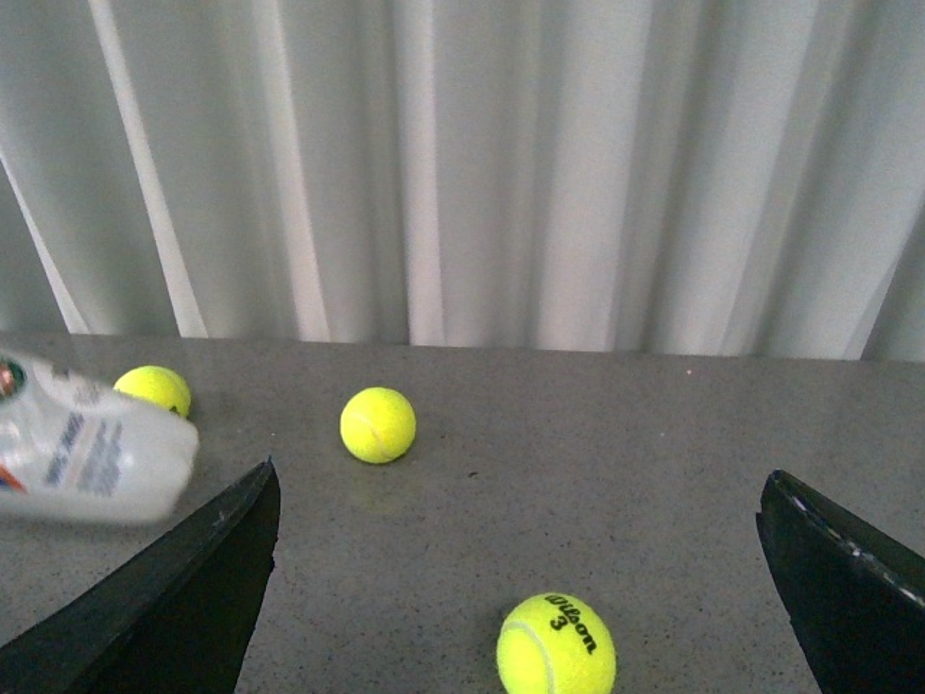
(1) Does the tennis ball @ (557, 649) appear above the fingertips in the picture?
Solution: no
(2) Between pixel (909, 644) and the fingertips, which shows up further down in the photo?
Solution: pixel (909, 644)
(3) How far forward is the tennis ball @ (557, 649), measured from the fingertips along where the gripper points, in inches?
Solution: 4.5
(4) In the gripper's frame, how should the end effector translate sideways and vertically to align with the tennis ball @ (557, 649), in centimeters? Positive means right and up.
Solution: +4.3, -22.6
